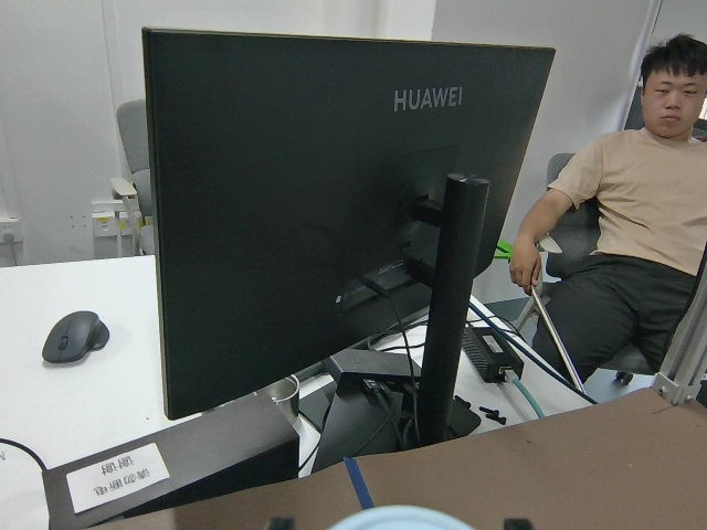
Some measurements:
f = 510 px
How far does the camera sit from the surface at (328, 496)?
Estimated at 42.3 cm.
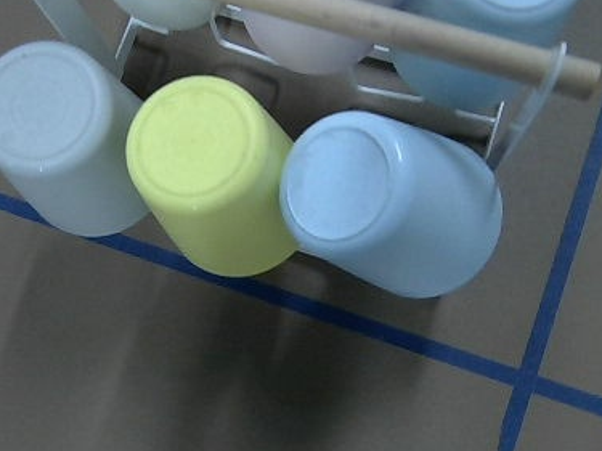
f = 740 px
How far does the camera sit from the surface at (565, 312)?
Estimated at 42.1 cm.
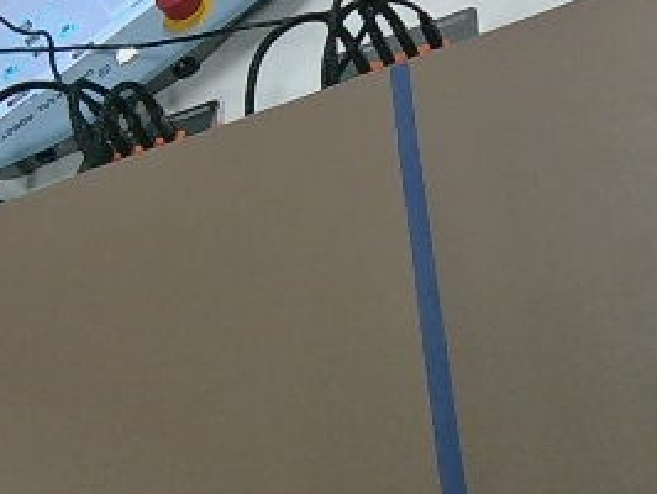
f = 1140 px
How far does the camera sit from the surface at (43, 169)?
Estimated at 77.9 cm.
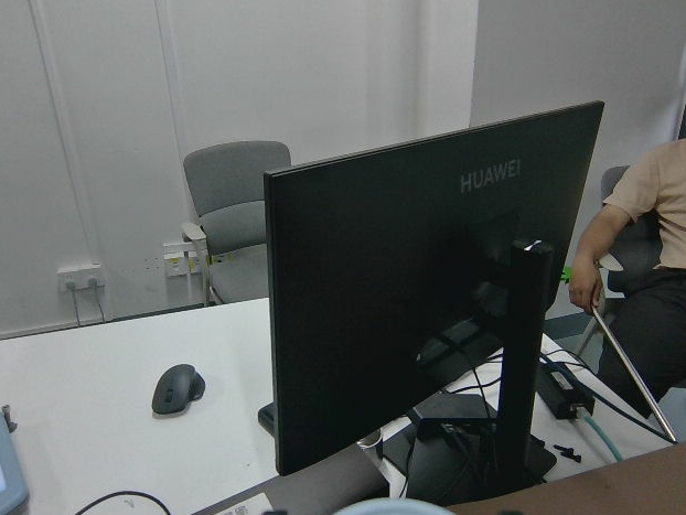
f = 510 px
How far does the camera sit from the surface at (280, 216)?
Estimated at 38.7 cm.
